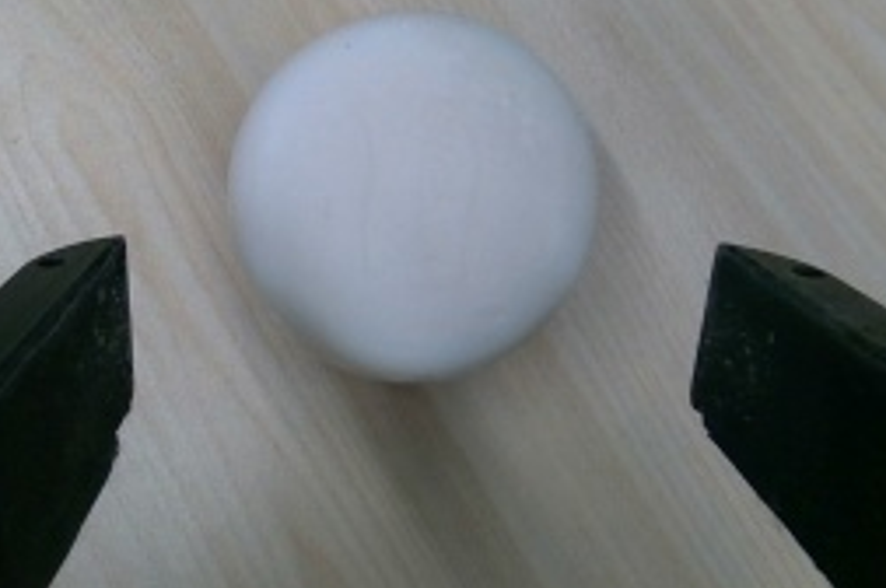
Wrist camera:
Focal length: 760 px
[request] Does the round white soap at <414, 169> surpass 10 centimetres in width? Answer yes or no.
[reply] No.
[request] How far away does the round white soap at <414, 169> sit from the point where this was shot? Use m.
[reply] 0.128 metres.
